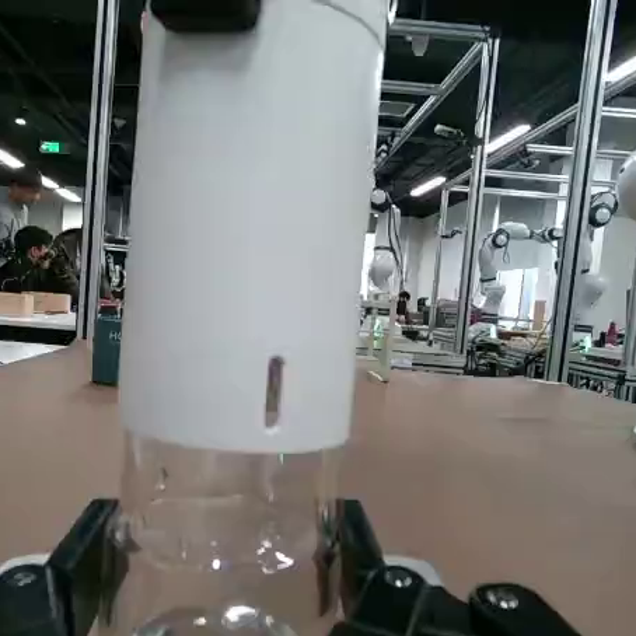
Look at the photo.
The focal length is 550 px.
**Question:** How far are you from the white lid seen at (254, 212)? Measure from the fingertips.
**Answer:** 3.6 inches

